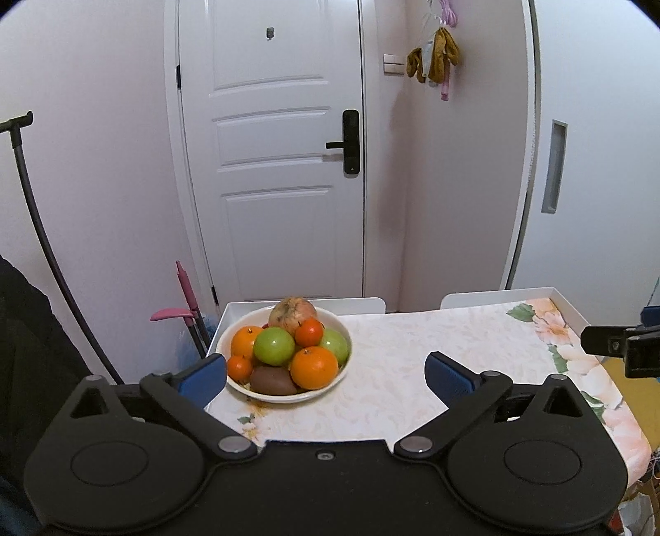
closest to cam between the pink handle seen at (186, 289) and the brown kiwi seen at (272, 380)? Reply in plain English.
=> When the pink handle seen at (186, 289) and the brown kiwi seen at (272, 380) are compared by distance to the camera, the closer is the brown kiwi.
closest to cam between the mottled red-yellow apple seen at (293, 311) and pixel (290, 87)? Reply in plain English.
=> When the mottled red-yellow apple seen at (293, 311) and pixel (290, 87) are compared by distance to the camera, the closer is the mottled red-yellow apple seen at (293, 311).
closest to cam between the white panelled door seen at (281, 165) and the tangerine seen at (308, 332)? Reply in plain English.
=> When the white panelled door seen at (281, 165) and the tangerine seen at (308, 332) are compared by distance to the camera, the closer is the tangerine.
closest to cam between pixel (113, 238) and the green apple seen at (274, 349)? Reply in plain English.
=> When pixel (113, 238) and the green apple seen at (274, 349) are compared by distance to the camera, the closer is the green apple seen at (274, 349).
